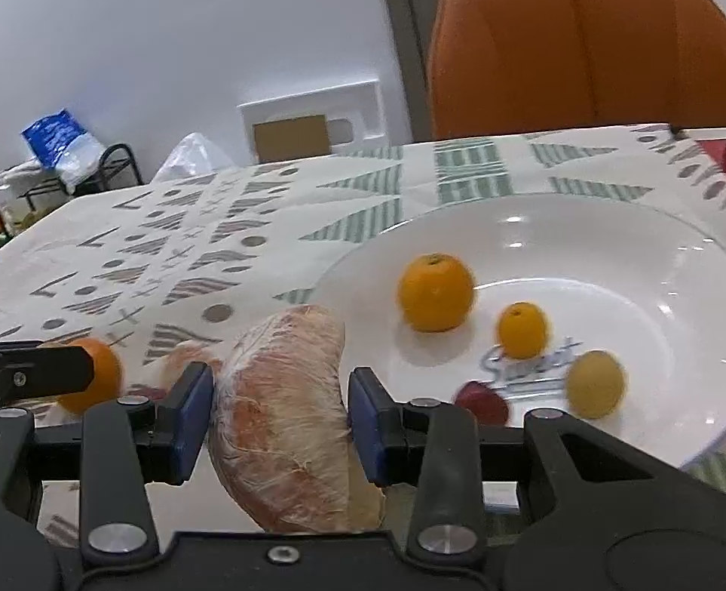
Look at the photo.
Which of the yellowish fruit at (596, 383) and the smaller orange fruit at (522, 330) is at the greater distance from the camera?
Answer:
the smaller orange fruit
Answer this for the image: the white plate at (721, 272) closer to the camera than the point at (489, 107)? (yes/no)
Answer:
yes
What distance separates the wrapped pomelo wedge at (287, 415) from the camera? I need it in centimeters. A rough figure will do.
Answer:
12cm
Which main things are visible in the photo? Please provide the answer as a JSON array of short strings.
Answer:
["robot gripper", "plastic-wrapped fruit piece", "white dish", "orange fruits", "yellowish fruit", "dark red fruit", "patterned tablecloth", "orange-brown chair", "blue and white package"]
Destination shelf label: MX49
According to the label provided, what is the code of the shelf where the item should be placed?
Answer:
MX49
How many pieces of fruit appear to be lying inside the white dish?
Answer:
Four
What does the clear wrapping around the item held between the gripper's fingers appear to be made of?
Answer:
Thin plastic film
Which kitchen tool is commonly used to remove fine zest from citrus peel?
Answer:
A fine grater or zester
